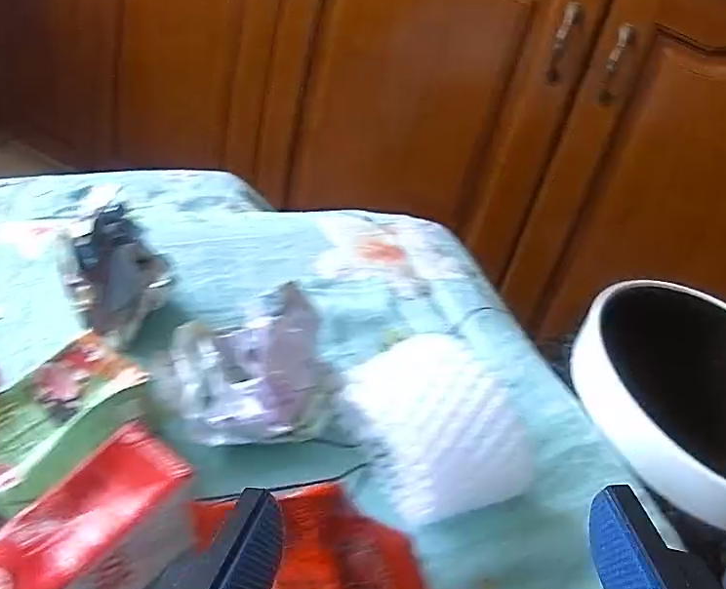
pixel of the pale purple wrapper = (253, 378)
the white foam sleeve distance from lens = 22 cm
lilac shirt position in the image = can't see any lilac shirt
